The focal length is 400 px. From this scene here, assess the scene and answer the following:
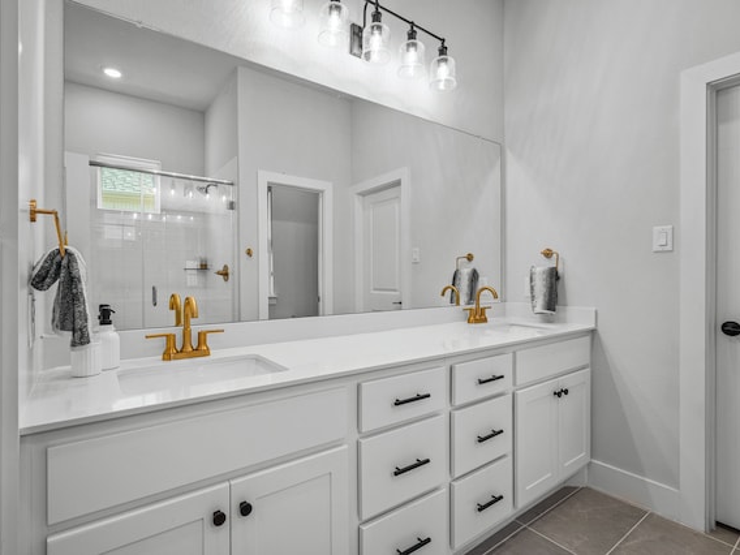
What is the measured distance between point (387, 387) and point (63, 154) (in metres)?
1.22

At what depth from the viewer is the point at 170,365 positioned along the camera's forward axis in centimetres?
124

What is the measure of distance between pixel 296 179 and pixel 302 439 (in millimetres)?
1052

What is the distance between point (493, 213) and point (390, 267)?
2.97 feet

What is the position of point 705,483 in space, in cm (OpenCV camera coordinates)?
(143, 88, 176)

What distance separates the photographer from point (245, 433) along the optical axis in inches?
38.0

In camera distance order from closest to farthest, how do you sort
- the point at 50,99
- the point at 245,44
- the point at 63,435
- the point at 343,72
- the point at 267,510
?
1. the point at 63,435
2. the point at 267,510
3. the point at 50,99
4. the point at 245,44
5. the point at 343,72

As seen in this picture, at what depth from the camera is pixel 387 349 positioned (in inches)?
58.1

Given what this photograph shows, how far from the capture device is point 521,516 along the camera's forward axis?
1851 millimetres

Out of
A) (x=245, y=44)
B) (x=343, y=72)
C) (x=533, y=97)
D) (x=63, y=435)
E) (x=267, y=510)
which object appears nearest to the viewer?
(x=63, y=435)

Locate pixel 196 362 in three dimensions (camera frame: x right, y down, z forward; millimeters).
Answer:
(-565, 277, 1289)

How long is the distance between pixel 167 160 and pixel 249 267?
1.53 ft

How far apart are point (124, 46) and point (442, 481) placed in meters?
1.80

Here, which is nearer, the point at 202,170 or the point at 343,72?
the point at 202,170

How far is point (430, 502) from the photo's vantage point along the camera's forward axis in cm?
135

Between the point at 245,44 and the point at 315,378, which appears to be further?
the point at 245,44

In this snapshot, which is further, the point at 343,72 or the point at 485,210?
the point at 485,210

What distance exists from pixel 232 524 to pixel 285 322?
0.79 metres

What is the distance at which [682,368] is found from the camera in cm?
183

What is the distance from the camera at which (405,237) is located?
2.04m

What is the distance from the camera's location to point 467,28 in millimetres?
2301

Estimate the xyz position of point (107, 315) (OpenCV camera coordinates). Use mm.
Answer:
(-765, 112, 1151)

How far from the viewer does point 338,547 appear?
1127 millimetres
